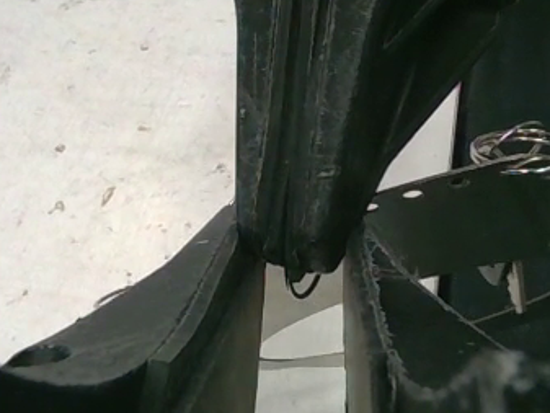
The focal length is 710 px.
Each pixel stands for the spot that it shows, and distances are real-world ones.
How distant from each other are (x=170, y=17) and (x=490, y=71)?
187mm

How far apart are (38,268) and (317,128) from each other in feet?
0.777

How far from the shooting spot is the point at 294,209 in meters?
0.122

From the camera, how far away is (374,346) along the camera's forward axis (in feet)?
0.259

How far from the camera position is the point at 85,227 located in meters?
0.331

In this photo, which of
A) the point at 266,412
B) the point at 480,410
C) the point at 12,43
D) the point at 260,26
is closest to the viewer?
the point at 480,410

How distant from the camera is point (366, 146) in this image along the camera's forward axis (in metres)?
0.123

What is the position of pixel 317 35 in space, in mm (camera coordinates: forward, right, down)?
(117, 7, -29)

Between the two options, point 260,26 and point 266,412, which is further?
point 266,412

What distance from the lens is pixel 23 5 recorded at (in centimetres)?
44.2

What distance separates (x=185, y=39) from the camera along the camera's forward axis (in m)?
0.397

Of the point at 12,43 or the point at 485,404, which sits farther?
the point at 12,43

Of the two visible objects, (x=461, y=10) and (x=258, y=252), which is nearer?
(x=258, y=252)

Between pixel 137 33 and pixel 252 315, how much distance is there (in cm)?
31.8

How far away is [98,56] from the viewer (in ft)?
1.316

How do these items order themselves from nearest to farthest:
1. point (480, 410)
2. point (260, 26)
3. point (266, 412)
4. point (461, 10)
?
1. point (480, 410)
2. point (260, 26)
3. point (461, 10)
4. point (266, 412)

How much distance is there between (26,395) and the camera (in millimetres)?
43

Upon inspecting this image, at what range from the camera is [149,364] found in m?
0.072

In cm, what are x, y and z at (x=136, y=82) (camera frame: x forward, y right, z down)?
(38.2, -7.4, -6.7)

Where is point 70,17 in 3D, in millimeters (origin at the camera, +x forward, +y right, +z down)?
(426, -122, -115)

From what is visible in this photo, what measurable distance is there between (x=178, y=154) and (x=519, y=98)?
0.549 ft

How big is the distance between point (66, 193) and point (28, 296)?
0.054 m

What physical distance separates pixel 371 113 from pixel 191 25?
0.301 m
